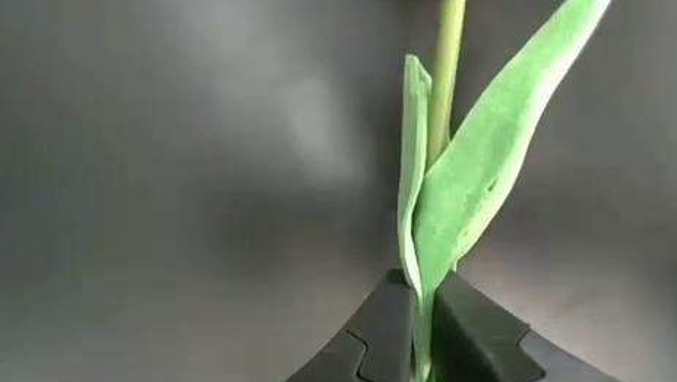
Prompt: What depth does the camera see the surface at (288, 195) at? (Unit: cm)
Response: The camera is 13.4 cm from the surface at (288, 195).

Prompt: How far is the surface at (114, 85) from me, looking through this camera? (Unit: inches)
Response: Close to 5.4 in.

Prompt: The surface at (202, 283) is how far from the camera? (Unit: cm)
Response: That's 14.0 cm.

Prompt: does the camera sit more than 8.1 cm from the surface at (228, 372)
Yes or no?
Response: yes

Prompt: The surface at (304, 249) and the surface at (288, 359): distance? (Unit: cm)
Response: Around 3.3 cm.

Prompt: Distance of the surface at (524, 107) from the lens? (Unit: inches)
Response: I'd estimate 4.0 in.

